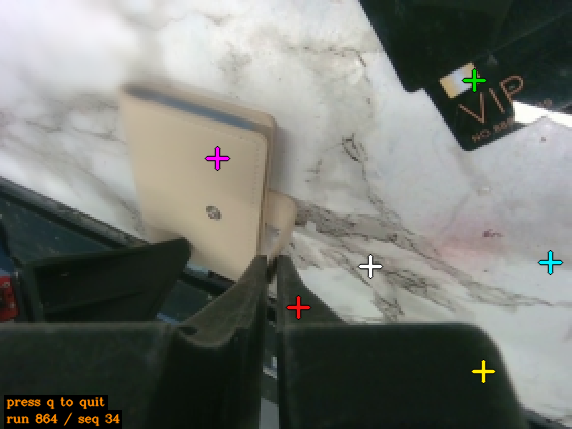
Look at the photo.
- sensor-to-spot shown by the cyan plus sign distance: 15 cm.
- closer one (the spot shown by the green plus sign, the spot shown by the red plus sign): The spot shown by the red plus sign.
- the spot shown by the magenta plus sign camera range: 16 cm.
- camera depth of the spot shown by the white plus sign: 19 cm.
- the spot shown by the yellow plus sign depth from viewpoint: 3 cm.
